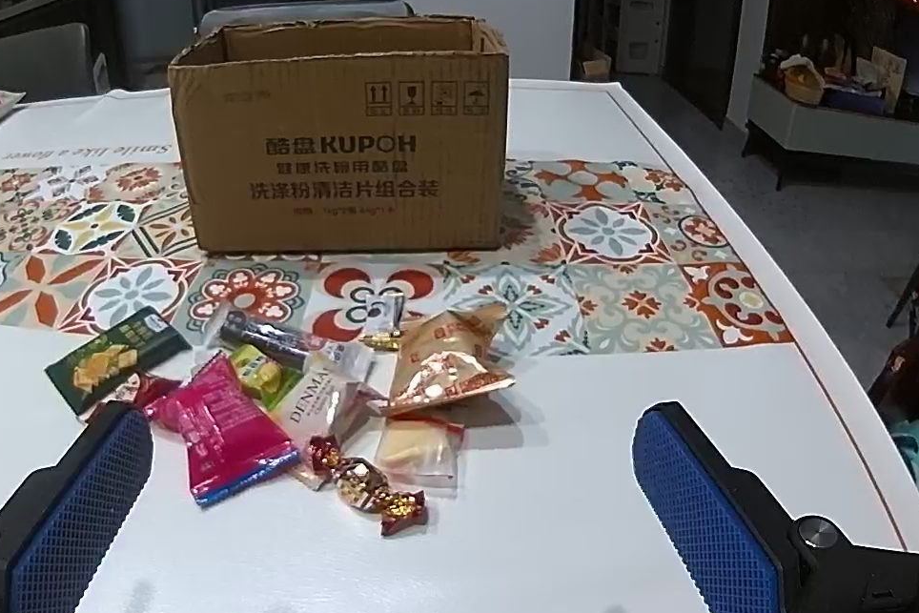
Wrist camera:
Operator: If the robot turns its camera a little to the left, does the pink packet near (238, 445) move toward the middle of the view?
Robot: yes
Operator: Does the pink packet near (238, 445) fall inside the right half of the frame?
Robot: no
